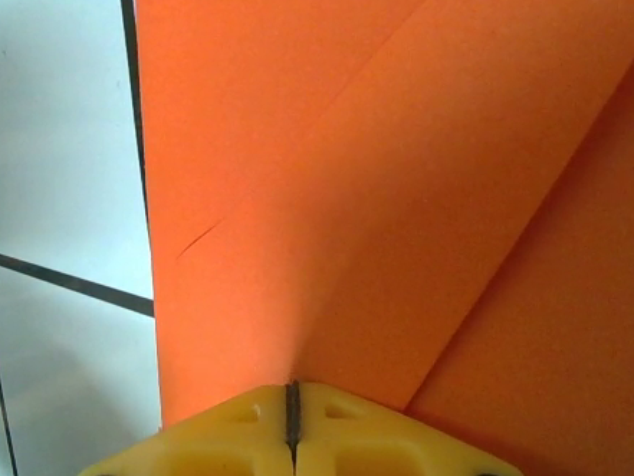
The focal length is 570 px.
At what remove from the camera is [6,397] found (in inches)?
7.30

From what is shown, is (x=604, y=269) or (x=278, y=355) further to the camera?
(x=278, y=355)

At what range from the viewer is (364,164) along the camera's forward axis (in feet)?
0.246

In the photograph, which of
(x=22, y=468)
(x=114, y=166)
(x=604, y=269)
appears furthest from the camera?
(x=22, y=468)

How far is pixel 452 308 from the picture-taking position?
0.073 m

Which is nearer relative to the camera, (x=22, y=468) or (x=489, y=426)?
(x=489, y=426)

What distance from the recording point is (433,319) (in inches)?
2.95

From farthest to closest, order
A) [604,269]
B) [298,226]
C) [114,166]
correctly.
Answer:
[114,166], [298,226], [604,269]

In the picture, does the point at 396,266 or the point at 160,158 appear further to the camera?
the point at 160,158

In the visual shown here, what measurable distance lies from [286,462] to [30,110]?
10.8 cm

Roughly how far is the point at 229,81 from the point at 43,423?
135 mm

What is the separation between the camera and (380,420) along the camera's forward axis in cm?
7.8

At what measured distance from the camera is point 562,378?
68 millimetres

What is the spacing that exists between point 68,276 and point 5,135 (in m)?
0.043

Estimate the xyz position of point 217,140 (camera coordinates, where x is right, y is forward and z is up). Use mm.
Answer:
(-16, 91, 16)

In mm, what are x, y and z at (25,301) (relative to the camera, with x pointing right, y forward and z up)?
(-84, 159, -18)

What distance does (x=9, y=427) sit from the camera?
7.50 inches

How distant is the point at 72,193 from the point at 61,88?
2.4 centimetres

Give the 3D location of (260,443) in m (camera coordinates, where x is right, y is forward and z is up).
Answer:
(-0.007, 0.072, -0.026)

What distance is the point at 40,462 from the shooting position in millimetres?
178

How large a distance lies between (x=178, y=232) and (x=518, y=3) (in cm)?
6.7

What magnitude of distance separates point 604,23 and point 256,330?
0.066m

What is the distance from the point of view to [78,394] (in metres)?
0.150
